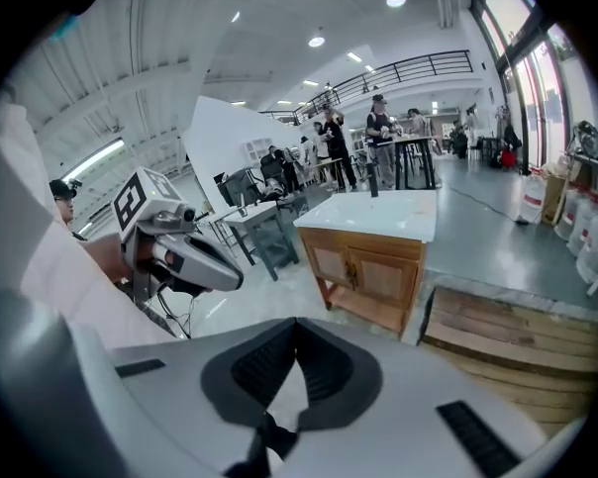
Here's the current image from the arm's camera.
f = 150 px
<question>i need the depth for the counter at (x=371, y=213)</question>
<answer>0.58 metres</answer>
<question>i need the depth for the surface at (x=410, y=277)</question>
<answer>0.44 metres</answer>
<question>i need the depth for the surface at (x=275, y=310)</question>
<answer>1.27 metres</answer>
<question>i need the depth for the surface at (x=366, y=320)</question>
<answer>0.92 metres</answer>
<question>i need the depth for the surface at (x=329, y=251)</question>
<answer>0.70 metres</answer>
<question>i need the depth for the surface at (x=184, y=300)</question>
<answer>1.82 metres</answer>
